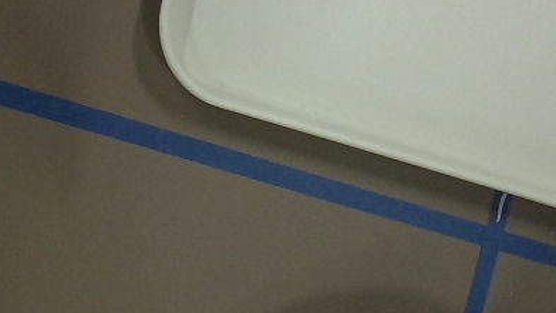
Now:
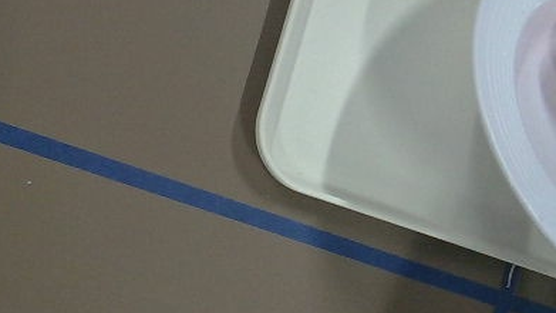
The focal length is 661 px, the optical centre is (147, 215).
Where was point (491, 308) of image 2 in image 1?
[474, 246]
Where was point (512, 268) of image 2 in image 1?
[502, 198]
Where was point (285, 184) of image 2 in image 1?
[200, 97]
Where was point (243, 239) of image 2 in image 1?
[154, 170]
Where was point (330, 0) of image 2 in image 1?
out of view
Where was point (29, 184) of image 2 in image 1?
out of view
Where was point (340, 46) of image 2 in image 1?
out of view
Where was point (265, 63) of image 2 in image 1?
out of view
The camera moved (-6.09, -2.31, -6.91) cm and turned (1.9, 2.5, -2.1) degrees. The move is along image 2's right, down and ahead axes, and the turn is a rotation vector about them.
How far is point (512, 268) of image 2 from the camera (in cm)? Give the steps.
Match in image 1: (502, 198)
Lens distortion: small
With the camera's turn undone = (502, 198) rotated by (-1.9, -2.5, 2.1) degrees = (466, 232)
Parallax in x = 466 - 512 = -46 px
Pixels from centre = 466 - 147 = 319 px
Depth = (focal length · move right - pixels from centre · move ahead) / parallax = (661 · (-6.09) - 319 · (-6.91)) / (-46) = (-4025.49 - (-2204.29)) / (-46) = -1821.2 / (-46) = 39.6 cm
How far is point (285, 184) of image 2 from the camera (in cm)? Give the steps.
Match in image 1: (200, 97)
Lens distortion: small
With the camera's turn undone = (200, 97) rotated by (-1.9, -2.5, 2.1) degrees = (175, 121)
Parallax in x = 175 - 285 = -110 px
Pixels from centre = 175 - 147 = 28 px
Depth = (focal length · move right - pixels from centre · move ahead) / parallax = (661 · (-6.09) - 28 · (-6.91)) / (-110) = (-4025.49 - (-193.48)) / (-110) = -3832.01 / (-110) = 34.8 cm
